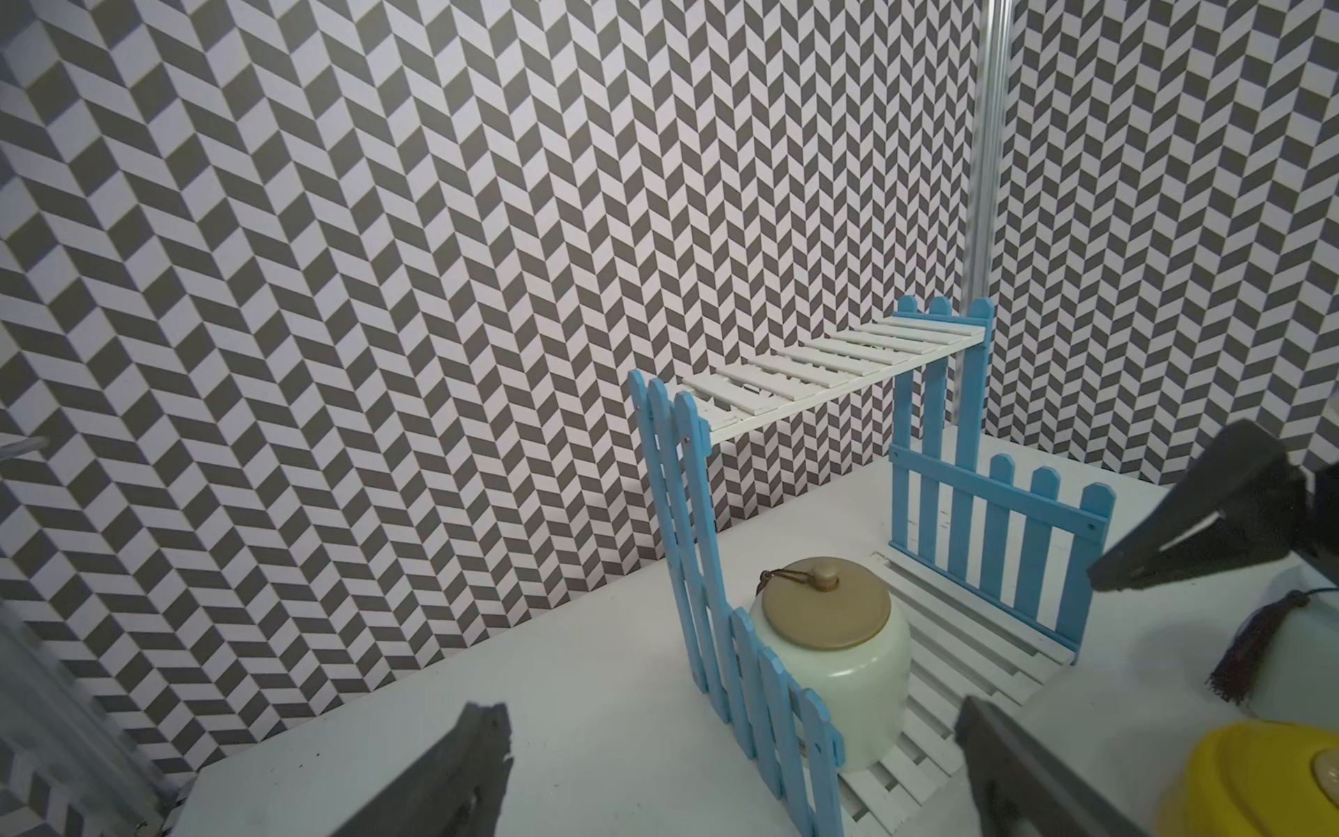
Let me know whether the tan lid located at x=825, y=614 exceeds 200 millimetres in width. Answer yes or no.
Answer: No.
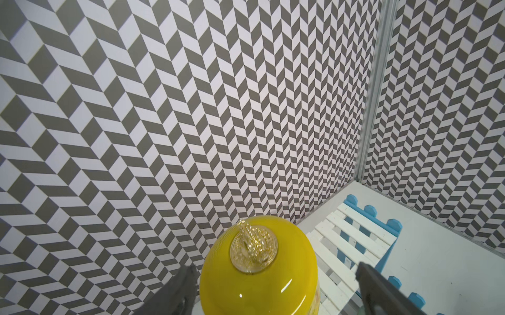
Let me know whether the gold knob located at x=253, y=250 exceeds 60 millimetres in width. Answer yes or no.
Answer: No.
